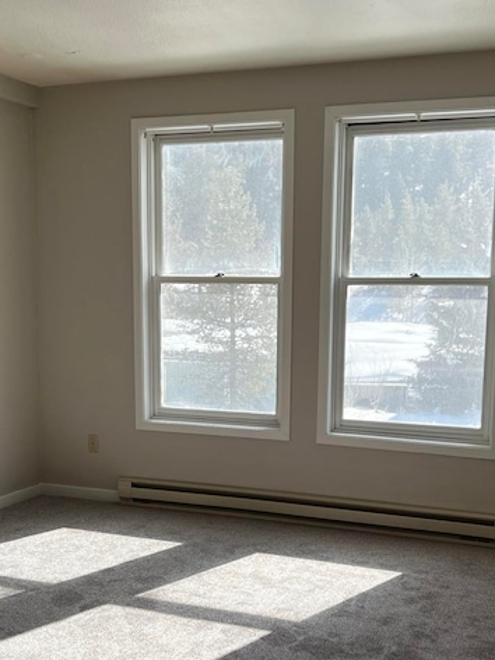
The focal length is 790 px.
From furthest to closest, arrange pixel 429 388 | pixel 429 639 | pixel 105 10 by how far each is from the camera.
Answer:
1. pixel 429 388
2. pixel 105 10
3. pixel 429 639

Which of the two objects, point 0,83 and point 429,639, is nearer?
point 429,639

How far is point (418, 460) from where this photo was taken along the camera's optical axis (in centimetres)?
445

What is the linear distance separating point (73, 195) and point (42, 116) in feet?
1.79

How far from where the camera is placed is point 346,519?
460cm

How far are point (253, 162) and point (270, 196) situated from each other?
9.0 inches

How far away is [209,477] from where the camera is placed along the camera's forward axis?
4.94 m

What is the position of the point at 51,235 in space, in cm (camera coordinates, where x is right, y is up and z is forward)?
(-130, 61, 530)

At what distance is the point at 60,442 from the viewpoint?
211 inches

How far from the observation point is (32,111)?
5.30 m

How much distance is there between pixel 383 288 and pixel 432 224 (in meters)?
0.44

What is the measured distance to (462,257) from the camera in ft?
14.5

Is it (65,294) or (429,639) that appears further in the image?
(65,294)

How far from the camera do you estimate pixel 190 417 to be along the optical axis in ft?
16.6

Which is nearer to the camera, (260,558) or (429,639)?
(429,639)

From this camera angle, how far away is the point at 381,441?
4.53 m

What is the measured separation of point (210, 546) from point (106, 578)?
0.70m

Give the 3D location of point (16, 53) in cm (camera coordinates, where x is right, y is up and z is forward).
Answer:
(-126, 149, 445)

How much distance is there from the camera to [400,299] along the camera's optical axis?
4.55 metres

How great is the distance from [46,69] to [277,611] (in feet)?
11.0

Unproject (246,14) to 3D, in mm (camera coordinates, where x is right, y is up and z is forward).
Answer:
(-4, 1427, 3757)

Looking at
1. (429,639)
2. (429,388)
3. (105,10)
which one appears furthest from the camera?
(429,388)

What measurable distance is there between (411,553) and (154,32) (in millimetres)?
2977
